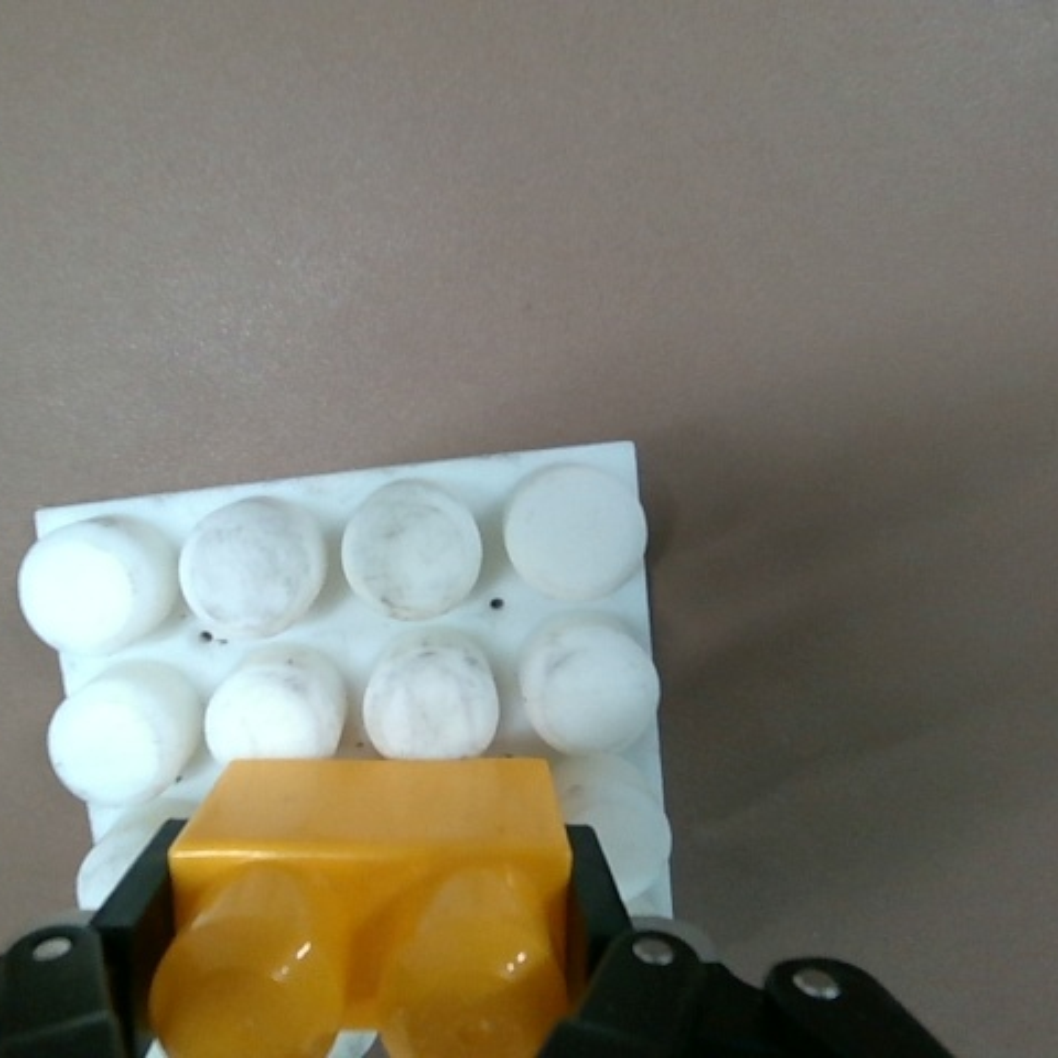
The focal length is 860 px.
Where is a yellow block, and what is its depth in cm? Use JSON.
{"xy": [360, 893], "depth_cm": 13.1}
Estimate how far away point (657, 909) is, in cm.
18.1
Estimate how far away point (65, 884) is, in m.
0.200
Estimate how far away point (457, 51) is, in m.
0.175
